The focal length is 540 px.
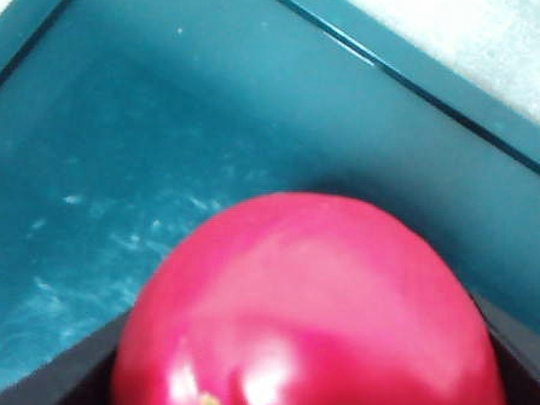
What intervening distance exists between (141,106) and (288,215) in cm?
8.1

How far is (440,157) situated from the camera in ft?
0.502

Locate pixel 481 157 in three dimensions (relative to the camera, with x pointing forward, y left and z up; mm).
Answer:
(152, -61, 13)

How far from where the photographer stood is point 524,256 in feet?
0.484

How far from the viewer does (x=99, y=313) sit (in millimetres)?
152

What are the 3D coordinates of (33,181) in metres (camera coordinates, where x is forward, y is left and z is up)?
(0.158, 0.066, 0.006)

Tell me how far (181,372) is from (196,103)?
0.313 feet

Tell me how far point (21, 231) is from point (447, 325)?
12.0 centimetres

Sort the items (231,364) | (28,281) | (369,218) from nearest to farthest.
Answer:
1. (231,364)
2. (369,218)
3. (28,281)

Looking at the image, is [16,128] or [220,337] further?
[16,128]

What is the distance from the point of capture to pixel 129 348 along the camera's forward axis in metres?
0.092

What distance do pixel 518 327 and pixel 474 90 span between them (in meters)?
0.075

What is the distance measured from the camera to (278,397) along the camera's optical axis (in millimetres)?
75

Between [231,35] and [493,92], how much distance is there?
0.261 feet

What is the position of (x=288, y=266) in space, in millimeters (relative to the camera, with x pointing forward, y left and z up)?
(87, -3, -10)

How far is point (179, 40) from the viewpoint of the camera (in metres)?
0.162

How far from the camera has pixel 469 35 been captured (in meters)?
0.159

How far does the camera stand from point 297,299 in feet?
0.270

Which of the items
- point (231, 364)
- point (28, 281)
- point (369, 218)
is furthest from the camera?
point (28, 281)

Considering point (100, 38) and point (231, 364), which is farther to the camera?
point (100, 38)

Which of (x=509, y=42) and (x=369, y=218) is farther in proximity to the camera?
(x=509, y=42)

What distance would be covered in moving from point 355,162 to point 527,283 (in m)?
0.058

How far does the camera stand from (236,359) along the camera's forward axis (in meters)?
0.078
